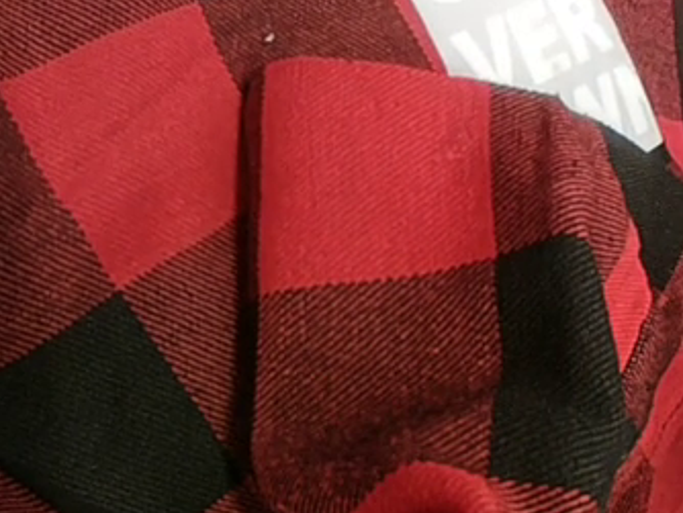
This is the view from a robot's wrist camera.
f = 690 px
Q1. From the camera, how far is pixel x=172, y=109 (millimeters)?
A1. 104 millimeters or so.

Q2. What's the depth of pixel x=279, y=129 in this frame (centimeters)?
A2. Roughly 10.6 centimeters.

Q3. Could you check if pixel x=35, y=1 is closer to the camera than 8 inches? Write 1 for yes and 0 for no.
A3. 1

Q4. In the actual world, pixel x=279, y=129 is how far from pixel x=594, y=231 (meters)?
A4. Looks like 0.053 meters.

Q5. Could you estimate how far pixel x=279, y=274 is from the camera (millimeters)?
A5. About 102 millimeters.

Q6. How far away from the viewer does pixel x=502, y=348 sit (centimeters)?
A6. Roughly 9.5 centimeters from the viewpoint.

